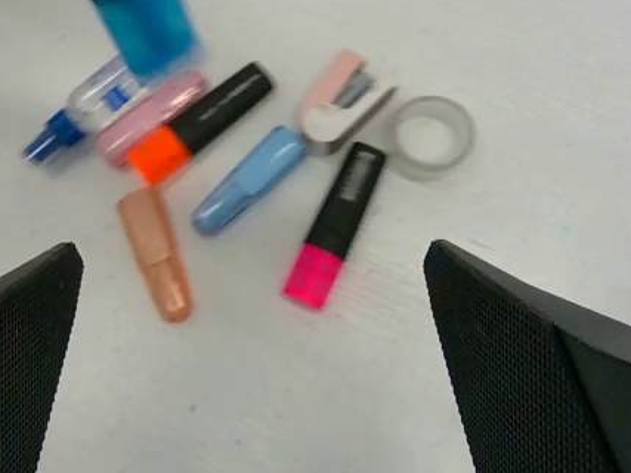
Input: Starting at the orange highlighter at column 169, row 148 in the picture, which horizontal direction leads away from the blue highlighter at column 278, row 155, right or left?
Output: left
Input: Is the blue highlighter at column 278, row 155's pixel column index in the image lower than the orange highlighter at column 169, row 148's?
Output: no
